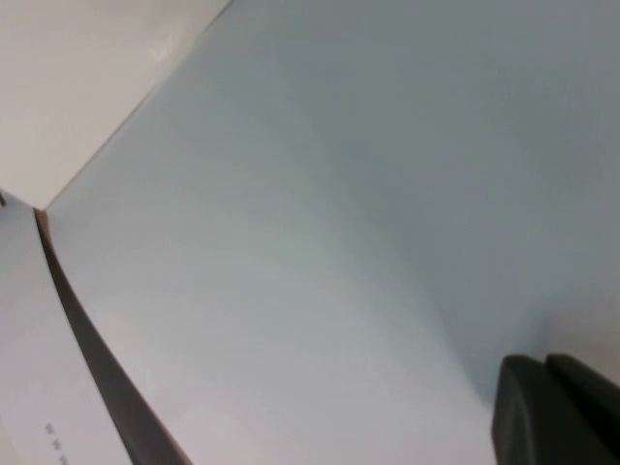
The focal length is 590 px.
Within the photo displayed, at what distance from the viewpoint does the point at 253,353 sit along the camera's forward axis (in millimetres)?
151

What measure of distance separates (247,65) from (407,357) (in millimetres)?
90

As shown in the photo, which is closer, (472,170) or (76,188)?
(472,170)

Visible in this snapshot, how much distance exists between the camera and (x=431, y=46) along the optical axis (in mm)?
139

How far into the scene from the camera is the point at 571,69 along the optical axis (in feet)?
0.408

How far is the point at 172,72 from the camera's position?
17.7 centimetres

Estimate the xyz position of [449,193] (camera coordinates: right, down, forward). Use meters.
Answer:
(0.032, -0.012, 0.135)

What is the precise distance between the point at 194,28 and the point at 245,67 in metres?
0.023

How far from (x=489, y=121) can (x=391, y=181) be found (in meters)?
0.026

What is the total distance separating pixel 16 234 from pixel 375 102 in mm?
129

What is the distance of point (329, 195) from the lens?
149mm

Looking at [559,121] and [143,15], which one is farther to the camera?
[143,15]

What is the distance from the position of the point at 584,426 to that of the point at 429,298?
0.049m

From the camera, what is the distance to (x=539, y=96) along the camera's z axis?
0.127 metres

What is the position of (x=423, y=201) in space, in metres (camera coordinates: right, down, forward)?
(0.027, -0.010, 0.137)

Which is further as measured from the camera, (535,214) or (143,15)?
(143,15)

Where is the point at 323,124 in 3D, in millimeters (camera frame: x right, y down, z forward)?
(4, -31, 152)

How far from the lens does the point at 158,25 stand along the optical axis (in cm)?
17.4

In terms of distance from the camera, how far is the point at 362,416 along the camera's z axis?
0.136 m

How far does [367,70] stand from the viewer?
146mm

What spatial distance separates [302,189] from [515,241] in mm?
55
